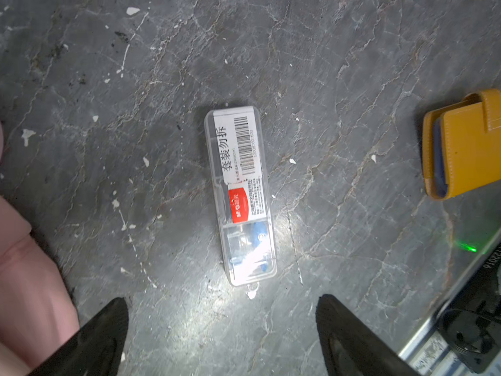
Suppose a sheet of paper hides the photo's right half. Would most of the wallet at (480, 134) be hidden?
yes

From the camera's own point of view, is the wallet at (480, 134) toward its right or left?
right

